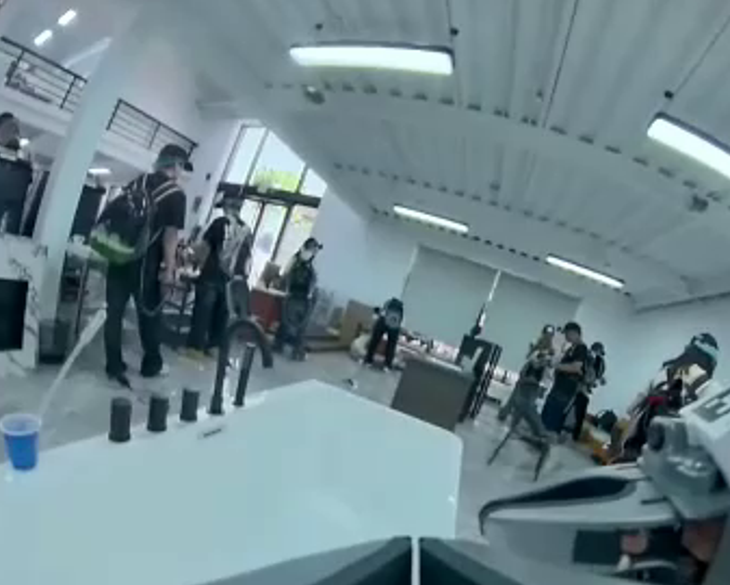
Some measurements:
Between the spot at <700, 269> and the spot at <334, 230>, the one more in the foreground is the spot at <700, 269>.
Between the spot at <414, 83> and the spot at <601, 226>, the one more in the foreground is the spot at <414, 83>.
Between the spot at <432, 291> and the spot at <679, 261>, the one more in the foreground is the spot at <679, 261>.
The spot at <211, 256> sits three hundred centimetres from the camera.
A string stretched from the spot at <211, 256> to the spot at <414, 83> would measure two hundred twenty-eight centimetres.
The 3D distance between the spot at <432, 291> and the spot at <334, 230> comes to one hundred ninety-one centimetres.
